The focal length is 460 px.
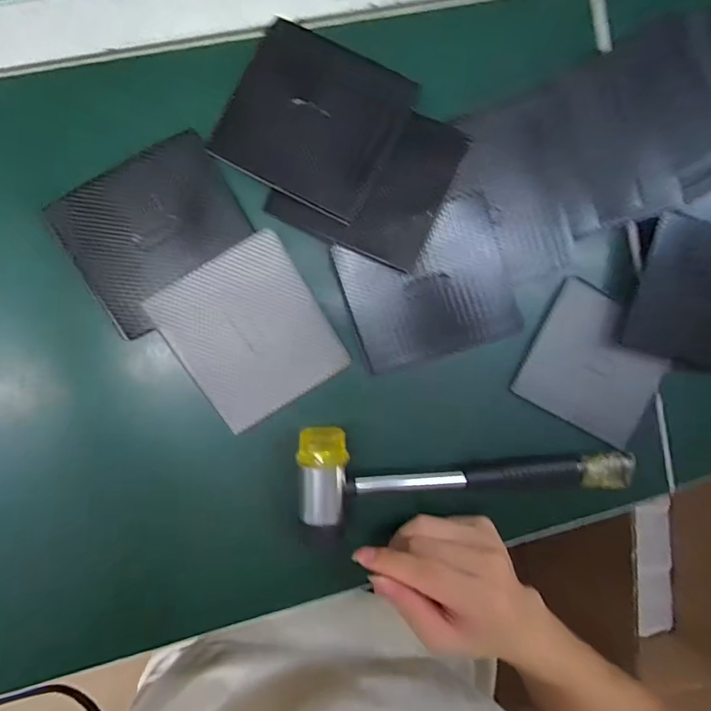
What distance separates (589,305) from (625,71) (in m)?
0.16

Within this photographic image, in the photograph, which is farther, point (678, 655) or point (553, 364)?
point (678, 655)

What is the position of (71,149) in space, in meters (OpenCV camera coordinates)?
(-0.192, -0.139, 0.310)

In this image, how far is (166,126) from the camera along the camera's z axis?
1.005 feet

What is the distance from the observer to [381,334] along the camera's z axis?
1.077 feet

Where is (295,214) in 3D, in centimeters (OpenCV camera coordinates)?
(-4.2, -9.8, 32.0)

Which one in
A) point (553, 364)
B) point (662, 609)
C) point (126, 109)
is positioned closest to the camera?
point (126, 109)

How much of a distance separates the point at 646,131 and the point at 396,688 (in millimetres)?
440

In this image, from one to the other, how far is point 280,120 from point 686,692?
1288 mm

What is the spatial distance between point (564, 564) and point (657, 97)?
581mm

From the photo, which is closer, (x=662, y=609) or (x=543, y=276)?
(x=543, y=276)

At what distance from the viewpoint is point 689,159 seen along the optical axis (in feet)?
1.05

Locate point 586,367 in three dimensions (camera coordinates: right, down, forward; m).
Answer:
(0.182, 0.009, 0.361)

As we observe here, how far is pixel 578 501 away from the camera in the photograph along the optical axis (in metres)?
0.35

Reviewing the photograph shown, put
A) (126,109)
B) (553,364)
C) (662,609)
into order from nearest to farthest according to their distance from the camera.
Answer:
(126,109), (553,364), (662,609)

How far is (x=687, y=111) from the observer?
1.016 feet

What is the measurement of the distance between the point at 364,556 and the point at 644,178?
12.47 inches

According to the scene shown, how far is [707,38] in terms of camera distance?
0.32 m

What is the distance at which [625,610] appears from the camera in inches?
22.18

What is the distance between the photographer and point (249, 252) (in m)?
0.31

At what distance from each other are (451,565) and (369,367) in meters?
0.14

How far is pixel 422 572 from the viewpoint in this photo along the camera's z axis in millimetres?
290
